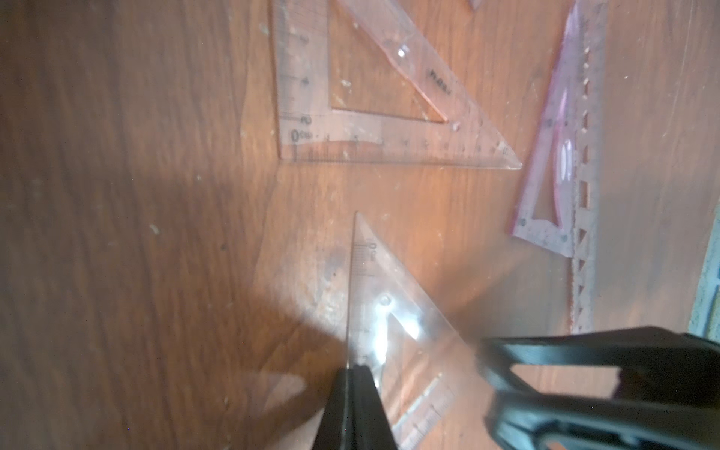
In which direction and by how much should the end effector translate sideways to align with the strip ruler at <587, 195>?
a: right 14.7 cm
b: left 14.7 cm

a: right 14.7 cm

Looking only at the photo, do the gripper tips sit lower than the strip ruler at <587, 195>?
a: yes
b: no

a: yes

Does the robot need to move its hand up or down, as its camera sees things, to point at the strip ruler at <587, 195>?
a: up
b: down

a: up

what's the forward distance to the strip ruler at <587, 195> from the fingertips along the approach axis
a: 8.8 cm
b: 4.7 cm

a: 8.8 cm

